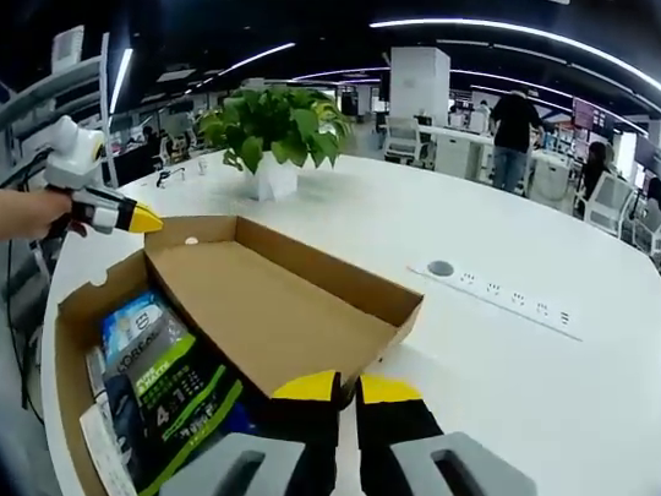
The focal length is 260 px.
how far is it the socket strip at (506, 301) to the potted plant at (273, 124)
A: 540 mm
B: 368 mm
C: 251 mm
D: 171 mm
A
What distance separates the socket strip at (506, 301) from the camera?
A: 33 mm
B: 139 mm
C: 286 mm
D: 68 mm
C
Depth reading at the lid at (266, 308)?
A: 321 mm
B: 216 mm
B
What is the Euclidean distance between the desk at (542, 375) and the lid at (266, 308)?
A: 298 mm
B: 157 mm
A
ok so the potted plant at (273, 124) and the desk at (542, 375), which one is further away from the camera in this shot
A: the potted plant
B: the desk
A
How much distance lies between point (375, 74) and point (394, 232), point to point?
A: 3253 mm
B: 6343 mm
B
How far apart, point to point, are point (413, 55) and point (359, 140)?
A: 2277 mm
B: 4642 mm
A
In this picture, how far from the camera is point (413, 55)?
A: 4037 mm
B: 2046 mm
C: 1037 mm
A
